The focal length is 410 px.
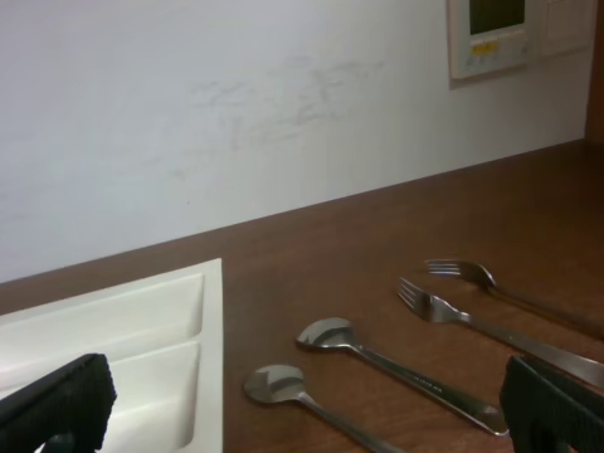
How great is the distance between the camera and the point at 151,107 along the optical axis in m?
0.55

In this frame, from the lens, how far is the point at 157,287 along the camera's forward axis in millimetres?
410

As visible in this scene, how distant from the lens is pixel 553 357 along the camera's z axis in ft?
0.99

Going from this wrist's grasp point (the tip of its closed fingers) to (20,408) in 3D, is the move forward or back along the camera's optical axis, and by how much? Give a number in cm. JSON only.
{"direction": "back", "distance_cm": 2.7}

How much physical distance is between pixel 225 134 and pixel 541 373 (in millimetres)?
548

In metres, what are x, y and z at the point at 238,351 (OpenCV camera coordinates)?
(-0.059, 0.116, 0.378)

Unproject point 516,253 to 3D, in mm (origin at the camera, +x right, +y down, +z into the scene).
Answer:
(226, 28, 429)

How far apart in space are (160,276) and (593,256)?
43.6 cm

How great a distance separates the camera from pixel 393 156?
0.64m

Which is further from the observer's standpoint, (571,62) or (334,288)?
(571,62)

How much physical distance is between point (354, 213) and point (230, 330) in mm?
264

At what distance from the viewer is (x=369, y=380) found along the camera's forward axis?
1.044ft

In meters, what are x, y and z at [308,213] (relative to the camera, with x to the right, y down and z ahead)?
(0.010, -0.020, 0.620)

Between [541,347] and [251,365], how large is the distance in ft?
0.77

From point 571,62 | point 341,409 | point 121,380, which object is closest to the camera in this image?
point 341,409

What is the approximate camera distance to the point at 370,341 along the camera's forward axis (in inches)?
14.04

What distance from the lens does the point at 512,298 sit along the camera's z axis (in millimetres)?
368

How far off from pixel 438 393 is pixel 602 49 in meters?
0.62

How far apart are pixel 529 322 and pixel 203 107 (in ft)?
1.52

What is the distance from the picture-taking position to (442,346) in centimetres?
33.4

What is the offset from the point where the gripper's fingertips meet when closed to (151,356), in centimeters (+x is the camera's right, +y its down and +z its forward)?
(-11.9, 6.8, 22.7)

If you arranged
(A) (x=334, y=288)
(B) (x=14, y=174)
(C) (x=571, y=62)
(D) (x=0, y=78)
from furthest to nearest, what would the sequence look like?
(C) (x=571, y=62)
(B) (x=14, y=174)
(D) (x=0, y=78)
(A) (x=334, y=288)

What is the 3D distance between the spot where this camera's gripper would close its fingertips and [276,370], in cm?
26.3

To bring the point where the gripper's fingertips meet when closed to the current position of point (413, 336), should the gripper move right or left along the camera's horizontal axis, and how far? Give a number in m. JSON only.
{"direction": "right", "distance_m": 0.096}

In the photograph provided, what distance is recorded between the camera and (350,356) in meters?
0.34

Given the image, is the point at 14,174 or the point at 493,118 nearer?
the point at 14,174
